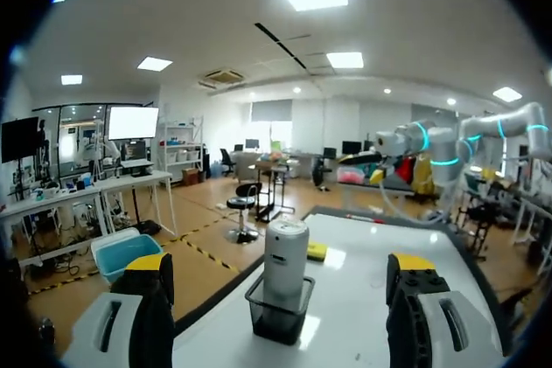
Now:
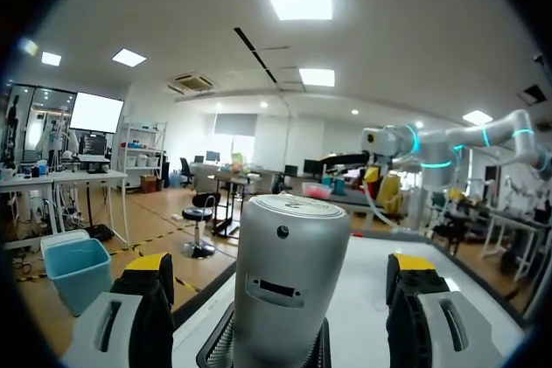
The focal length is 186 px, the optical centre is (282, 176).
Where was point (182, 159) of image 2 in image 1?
[222, 150]
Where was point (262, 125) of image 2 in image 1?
[298, 109]
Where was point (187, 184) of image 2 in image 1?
[229, 173]
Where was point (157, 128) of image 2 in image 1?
[193, 123]
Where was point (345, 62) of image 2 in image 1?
[370, 45]
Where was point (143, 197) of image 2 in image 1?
[187, 190]
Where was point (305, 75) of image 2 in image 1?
[333, 59]
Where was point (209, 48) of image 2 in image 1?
[233, 44]
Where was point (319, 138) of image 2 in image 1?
[355, 119]
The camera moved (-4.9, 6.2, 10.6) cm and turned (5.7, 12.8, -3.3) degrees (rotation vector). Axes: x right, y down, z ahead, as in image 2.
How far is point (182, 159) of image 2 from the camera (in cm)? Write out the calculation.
Same point in image 1: (222, 150)
Lens distortion: too large to triangulate
Depth by eye ≈ 473.4 cm
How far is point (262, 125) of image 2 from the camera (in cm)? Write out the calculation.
Same point in image 1: (298, 109)
Lens distortion: small
Corrected for the turn = (298, 109) rotated by (-5.7, -12.8, 3.3) degrees = (260, 129)
Disparity in y = 129 - 125 = 4 px, too small to triangulate
Depth by eye ≈ 509.4 cm
